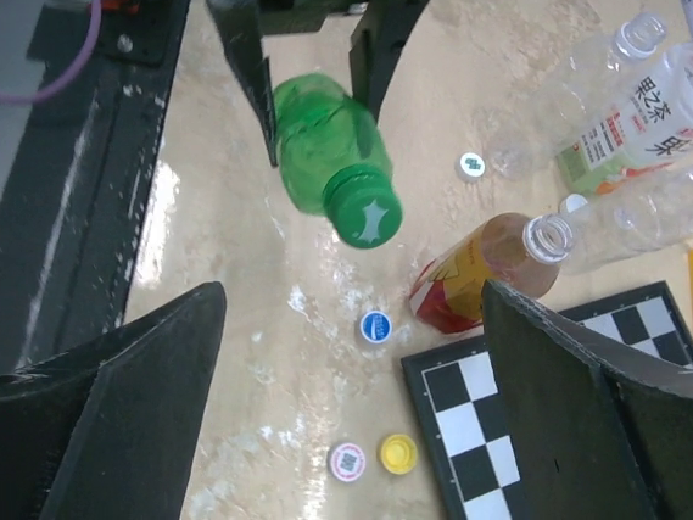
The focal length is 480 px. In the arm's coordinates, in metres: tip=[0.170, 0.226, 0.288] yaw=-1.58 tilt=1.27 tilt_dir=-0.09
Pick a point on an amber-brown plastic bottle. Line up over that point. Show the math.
Amber-brown plastic bottle: pixel (515, 249)
Going straight down, the gripper lands at: (271, 378)
Offset right in the image ≈ 0.140 m
Offset up in the image ≈ 0.071 m
Image right, in the arm's axes = (cos(yaw), sin(yaw)) = (cos(-1.58), sin(-1.58)) = (-0.009, -1.000)
Image up, in the arm's axes = (-sin(yaw), cos(yaw)) = (1.000, -0.009)
Move = offset right * image right + offset up * image up = 0.140 * (-0.009, -1.000) + 0.071 * (1.000, -0.009) = (0.070, -0.141) m
Target = tip + move = (0.170, 0.226) + (0.070, -0.141) = (0.240, 0.085) m
Length of the move = sqrt(0.070^2 + (-0.141)^2) = 0.157 m
Lined up before moving (within 0.02 m)? 0.157 >= 0.02, so no
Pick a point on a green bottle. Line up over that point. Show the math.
Green bottle: pixel (335, 163)
Going straight down, the gripper lands at: (271, 378)
Offset right in the image ≈ 0.003 m
Offset up in the image ≈ 0.072 m
Image right, in the arm's axes = (cos(yaw), sin(yaw)) = (cos(-1.58), sin(-1.58)) = (-0.009, -1.000)
Image up, in the arm's axes = (-sin(yaw), cos(yaw)) = (1.000, -0.009)
Move = offset right * image right + offset up * image up = 0.003 * (-0.009, -1.000) + 0.072 * (1.000, -0.009) = (0.072, -0.004) m
Target = tip + move = (0.170, 0.226) + (0.072, -0.004) = (0.242, 0.222) m
Length of the move = sqrt(0.072^2 + (-0.004)^2) = 0.072 m
Lined up before moving (within 0.02 m)? 0.072 >= 0.02, so no
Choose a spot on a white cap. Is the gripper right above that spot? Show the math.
White cap: pixel (345, 459)
Going straight down, the gripper lands at: (271, 378)
Offset right in the image ≈ 0.063 m
Offset up in the image ≈ -0.062 m
Image right, in the arm's axes = (cos(yaw), sin(yaw)) = (cos(-1.58), sin(-1.58)) = (-0.009, -1.000)
Image up, in the arm's axes = (-sin(yaw), cos(yaw)) = (1.000, -0.009)
Move = offset right * image right + offset up * image up = 0.063 * (-0.009, -1.000) + (-0.062) * (1.000, -0.009) = (-0.063, -0.062) m
Target = tip + move = (0.170, 0.226) + (-0.063, -0.062) = (0.107, 0.164) m
Length of the move = sqrt((-0.063)^2 + (-0.062)^2) = 0.088 m
Lined up (within 0.02 m)? 0.088 >= 0.02, so no
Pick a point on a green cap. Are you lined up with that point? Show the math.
Green cap: pixel (362, 202)
Going straight down, the gripper lands at: (271, 378)
Offset right in the image ≈ 0.011 m
Offset up in the image ≈ 0.044 m
Image right, in the arm's axes = (cos(yaw), sin(yaw)) = (cos(-1.58), sin(-1.58)) = (-0.009, -1.000)
Image up, in the arm's axes = (-sin(yaw), cos(yaw)) = (1.000, -0.009)
Move = offset right * image right + offset up * image up = 0.011 * (-0.009, -1.000) + 0.044 * (1.000, -0.009) = (0.044, -0.011) m
Target = tip + move = (0.170, 0.226) + (0.044, -0.011) = (0.214, 0.215) m
Length of the move = sqrt(0.044^2 + (-0.011)^2) = 0.045 m
Lined up (within 0.02 m)? 0.045 >= 0.02, so no
